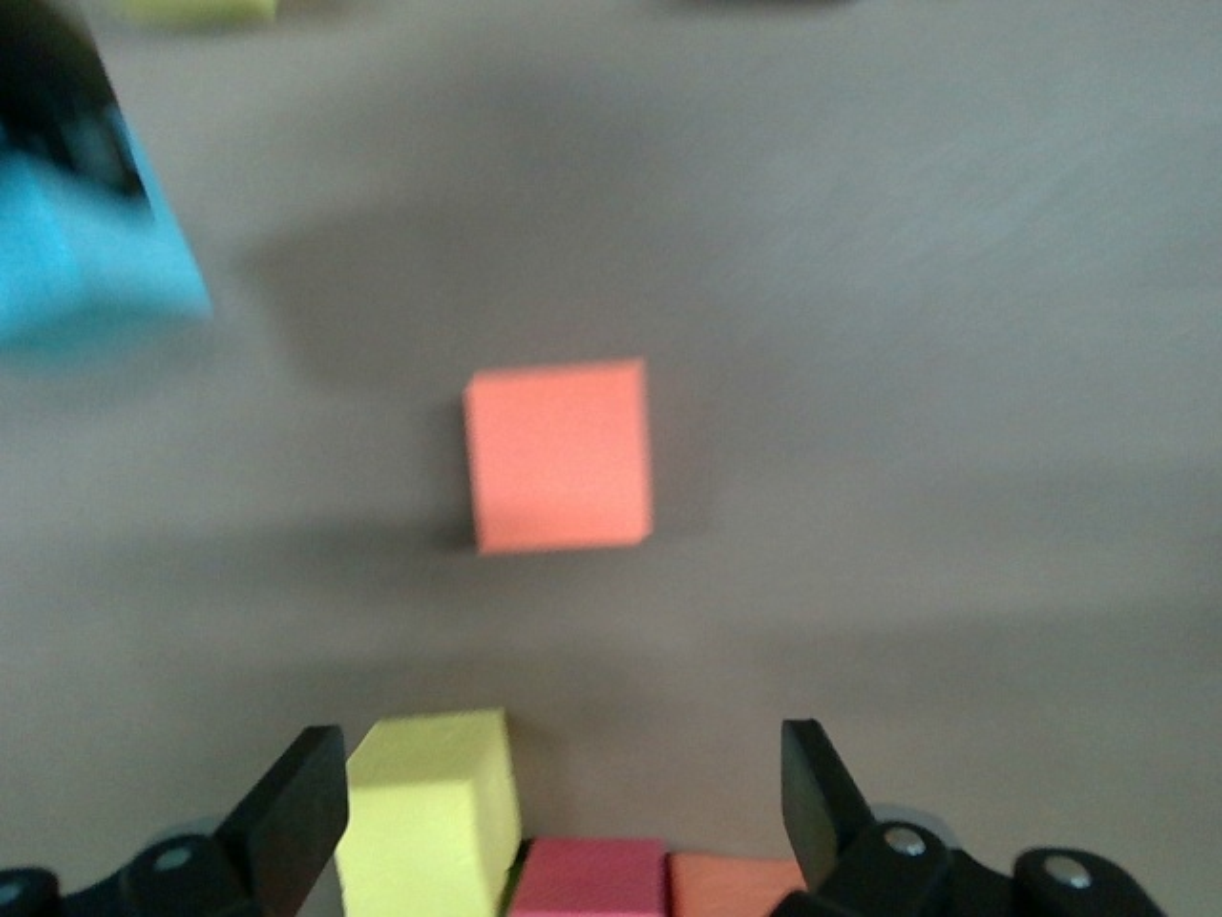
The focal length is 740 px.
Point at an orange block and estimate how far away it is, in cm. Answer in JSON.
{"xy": [558, 434], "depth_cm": 25.8}
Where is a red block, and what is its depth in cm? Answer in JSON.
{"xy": [575, 877], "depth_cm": 31.0}
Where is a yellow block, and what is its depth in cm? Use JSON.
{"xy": [430, 841], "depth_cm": 28.1}
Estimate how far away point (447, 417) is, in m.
0.320
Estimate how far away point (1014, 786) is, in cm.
32.6
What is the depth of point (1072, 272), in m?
0.297
